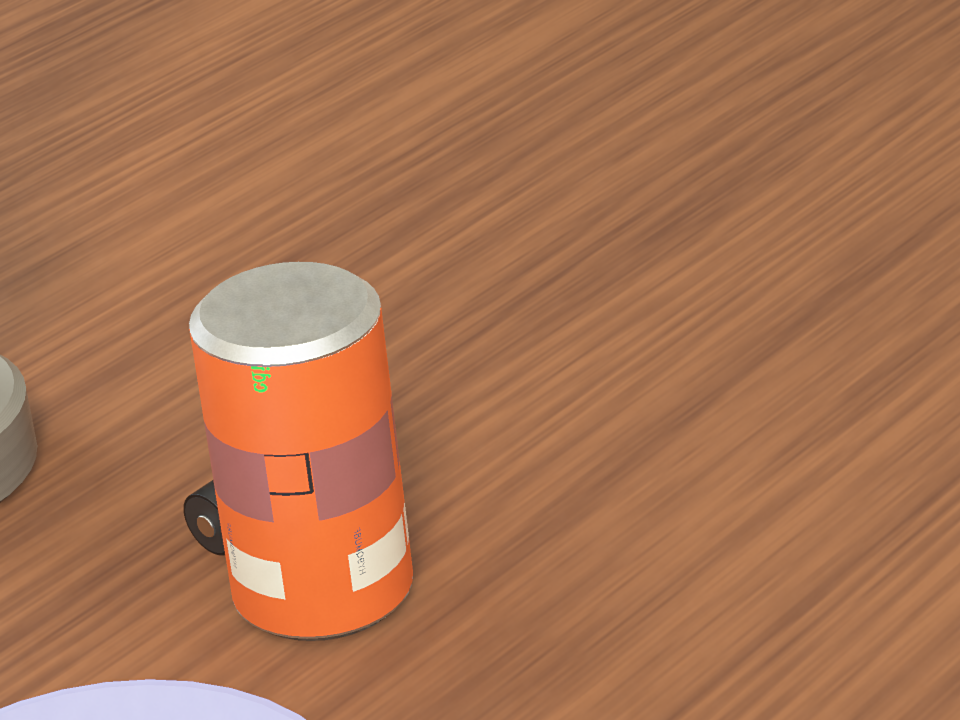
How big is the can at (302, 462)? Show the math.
Physical size ≈ 13.4 cm
Edge pixels: (278, 263), (325, 639)
Size in pixels = √((325 - 278)² + (639 - 263)²) = 379 px
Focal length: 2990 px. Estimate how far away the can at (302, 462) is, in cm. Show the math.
Depth = focal length · physical size / size in pixels = 2990 · 13.4 / 379 = 105.7 cm
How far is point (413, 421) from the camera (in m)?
1.18
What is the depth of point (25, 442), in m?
1.16
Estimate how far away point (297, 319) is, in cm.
101.3
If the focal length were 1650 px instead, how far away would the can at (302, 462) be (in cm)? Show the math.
Depth = focal length · physical size / size in pixels = 1650 · 13.4 / 379 = 58.3 cm
